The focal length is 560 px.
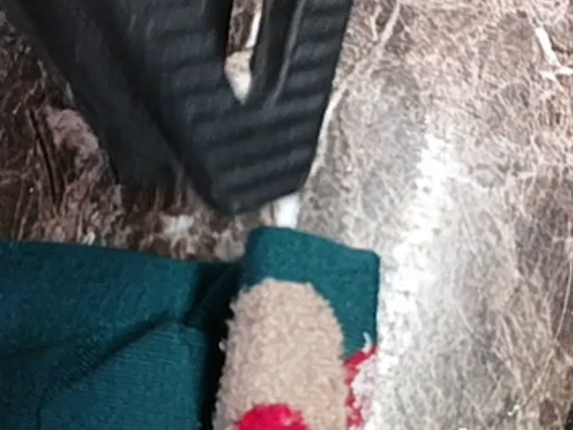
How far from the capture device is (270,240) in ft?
0.29

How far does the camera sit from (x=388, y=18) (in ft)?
0.42

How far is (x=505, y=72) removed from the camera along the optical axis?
0.427ft

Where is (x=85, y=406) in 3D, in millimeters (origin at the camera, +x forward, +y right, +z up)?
(91, -36, -34)

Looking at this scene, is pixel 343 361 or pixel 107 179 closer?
pixel 343 361

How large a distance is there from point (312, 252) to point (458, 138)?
0.06 meters

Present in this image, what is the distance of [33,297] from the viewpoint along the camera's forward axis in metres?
0.10

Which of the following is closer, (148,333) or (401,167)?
(148,333)

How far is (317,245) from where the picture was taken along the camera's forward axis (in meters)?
0.09

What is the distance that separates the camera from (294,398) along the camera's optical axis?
0.08 m

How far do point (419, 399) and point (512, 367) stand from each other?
0.077 feet

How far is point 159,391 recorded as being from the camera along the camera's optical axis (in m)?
0.09

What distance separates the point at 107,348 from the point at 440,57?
99mm

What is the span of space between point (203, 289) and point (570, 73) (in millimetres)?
110

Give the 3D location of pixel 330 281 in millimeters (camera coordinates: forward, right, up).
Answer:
(87, 7, -10)

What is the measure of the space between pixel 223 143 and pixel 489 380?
0.269 ft

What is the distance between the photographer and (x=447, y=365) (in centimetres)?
11.3

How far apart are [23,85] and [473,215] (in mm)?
104

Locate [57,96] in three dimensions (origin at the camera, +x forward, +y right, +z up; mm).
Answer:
(112, -49, 26)

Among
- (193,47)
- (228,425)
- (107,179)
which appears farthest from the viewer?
(107,179)

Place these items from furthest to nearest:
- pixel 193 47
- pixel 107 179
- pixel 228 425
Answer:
pixel 107 179 → pixel 228 425 → pixel 193 47

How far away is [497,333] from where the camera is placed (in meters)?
0.12

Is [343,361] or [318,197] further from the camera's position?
[318,197]
